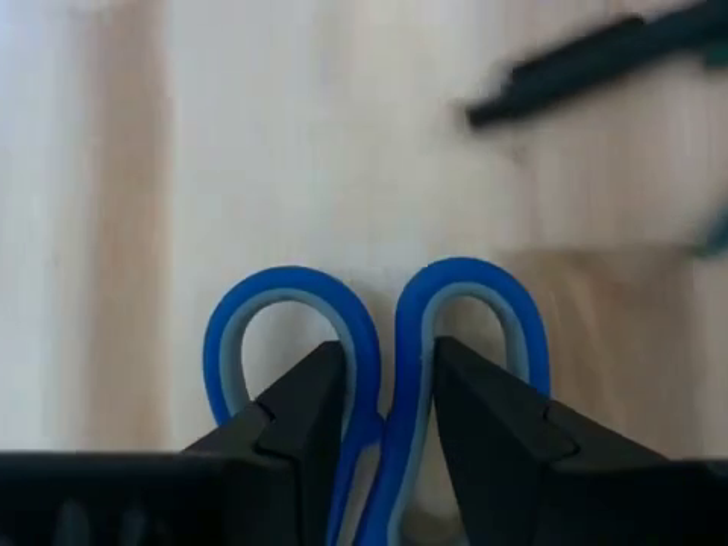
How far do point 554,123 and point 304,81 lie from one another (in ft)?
0.21

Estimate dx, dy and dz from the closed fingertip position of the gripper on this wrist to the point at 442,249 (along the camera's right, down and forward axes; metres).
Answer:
(0.013, -0.026, 0.010)

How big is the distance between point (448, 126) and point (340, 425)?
75mm

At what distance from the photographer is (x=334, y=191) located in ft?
0.42

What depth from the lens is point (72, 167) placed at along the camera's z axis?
0.15 meters

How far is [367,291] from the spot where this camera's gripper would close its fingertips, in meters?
0.02

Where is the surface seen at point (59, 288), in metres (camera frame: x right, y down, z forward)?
(-0.092, 0.005, 0.145)

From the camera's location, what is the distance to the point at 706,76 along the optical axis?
0.11 m

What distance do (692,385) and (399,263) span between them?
2.68 inches

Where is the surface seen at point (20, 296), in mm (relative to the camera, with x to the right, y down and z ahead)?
(-107, 7, 148)

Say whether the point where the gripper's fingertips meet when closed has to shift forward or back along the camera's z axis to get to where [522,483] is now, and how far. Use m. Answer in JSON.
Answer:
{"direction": "back", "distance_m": 0.045}

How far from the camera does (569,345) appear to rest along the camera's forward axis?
11.1cm

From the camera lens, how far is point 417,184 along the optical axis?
0.401 ft

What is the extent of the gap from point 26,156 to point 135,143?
41 millimetres

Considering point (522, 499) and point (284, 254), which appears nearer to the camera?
point (522, 499)

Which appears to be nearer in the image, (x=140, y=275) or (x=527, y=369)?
(x=527, y=369)

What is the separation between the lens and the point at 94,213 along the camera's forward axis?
14.4 centimetres

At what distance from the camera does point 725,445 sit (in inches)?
4.05

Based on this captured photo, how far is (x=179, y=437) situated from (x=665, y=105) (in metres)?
0.14

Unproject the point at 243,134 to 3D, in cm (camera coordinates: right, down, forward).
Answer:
(-3.3, -3.8, 13.5)

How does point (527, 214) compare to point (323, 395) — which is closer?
point (323, 395)

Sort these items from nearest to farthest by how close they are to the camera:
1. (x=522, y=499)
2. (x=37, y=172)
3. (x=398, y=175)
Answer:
(x=522, y=499) < (x=398, y=175) < (x=37, y=172)

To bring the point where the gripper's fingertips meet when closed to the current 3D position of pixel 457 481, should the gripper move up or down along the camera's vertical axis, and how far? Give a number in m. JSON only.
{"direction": "down", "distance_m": 0.018}

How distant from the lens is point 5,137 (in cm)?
15.5

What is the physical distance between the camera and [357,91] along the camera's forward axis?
12.8 centimetres

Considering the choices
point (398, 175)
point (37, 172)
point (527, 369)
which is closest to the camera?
point (527, 369)
